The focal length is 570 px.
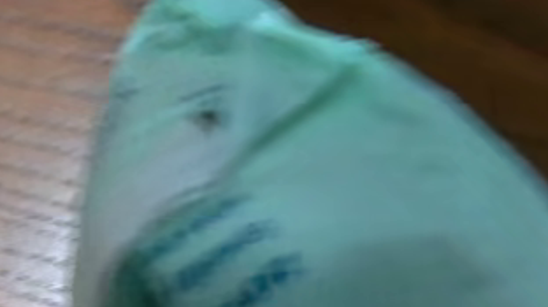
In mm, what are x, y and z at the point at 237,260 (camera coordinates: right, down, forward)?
(-6, 17, 91)

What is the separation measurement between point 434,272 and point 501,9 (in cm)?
4.1

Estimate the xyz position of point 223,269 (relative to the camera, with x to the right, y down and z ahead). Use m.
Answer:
(-0.008, 0.019, 0.091)

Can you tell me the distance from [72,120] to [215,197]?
0.028 metres

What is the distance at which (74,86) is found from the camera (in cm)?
9.4

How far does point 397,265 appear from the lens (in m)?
0.092

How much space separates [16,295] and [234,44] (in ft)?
0.202

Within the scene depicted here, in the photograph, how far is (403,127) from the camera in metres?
0.093

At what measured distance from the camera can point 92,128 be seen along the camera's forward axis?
0.310 ft

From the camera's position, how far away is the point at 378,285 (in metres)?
0.092

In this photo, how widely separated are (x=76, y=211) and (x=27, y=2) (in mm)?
36

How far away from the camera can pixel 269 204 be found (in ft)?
0.299

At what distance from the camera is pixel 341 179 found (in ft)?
0.304

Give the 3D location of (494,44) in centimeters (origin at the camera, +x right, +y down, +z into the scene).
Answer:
(3.3, -1.6, 9.0)

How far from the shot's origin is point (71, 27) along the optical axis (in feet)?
0.301

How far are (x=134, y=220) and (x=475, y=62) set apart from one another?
0.192 ft

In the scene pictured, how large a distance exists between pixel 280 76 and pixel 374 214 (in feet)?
0.087

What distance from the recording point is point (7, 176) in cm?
9.7
